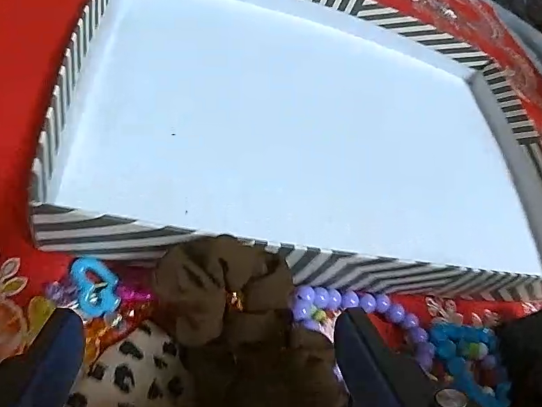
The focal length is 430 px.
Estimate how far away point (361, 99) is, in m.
0.27
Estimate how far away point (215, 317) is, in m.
0.13
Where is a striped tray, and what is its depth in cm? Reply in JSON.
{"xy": [57, 226], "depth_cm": 14.4}
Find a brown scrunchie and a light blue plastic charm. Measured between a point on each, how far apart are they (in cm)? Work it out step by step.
Brown scrunchie: pixel (262, 371), depth ≈ 13.2 cm
Light blue plastic charm: pixel (96, 292), depth ≈ 15.8 cm
Difference in the image plane ≈ 6.4 cm
Depth difference = 15.8 − 13.2 = 2.6 cm
Total distance = √(difference in the image plane² + depth difference²) = √(6.4² + 2.6²) = 6.9 cm
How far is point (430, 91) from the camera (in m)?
0.31
